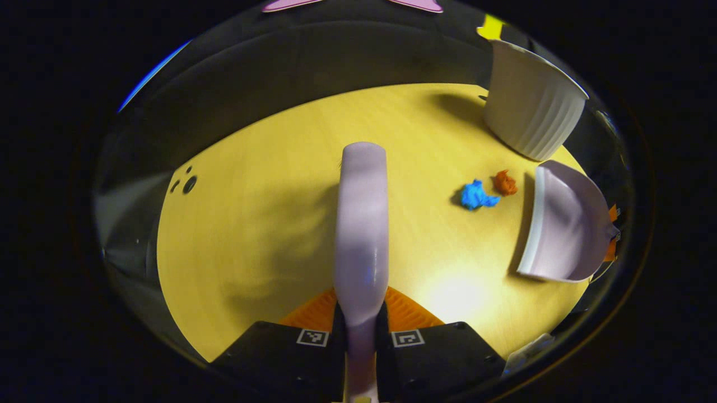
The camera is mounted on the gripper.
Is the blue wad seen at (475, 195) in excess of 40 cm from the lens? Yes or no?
no
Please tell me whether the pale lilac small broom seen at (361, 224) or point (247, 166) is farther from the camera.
point (247, 166)
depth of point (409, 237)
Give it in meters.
0.175
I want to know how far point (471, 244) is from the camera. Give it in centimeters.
16.4
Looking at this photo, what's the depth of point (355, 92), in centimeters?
31.8
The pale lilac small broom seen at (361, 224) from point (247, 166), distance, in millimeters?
239
